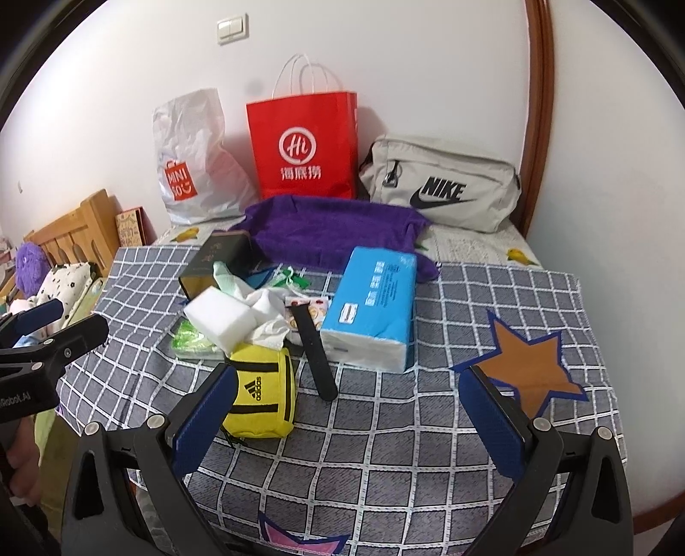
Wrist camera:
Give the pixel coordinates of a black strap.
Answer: (312,347)
